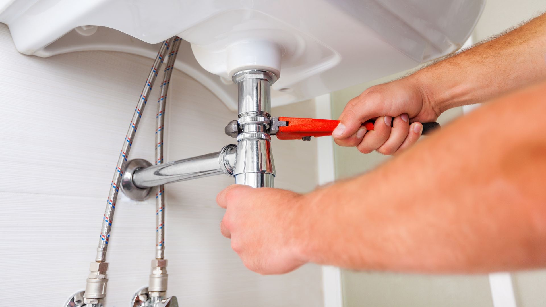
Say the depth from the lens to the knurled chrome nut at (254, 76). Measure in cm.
I'd estimate 56 cm.
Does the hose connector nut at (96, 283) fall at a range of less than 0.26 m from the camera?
no
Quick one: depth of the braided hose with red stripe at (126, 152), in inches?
I'd say 24 in.
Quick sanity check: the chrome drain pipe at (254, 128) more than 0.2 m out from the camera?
yes
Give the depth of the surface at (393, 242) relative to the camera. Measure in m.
0.30 m from the camera.
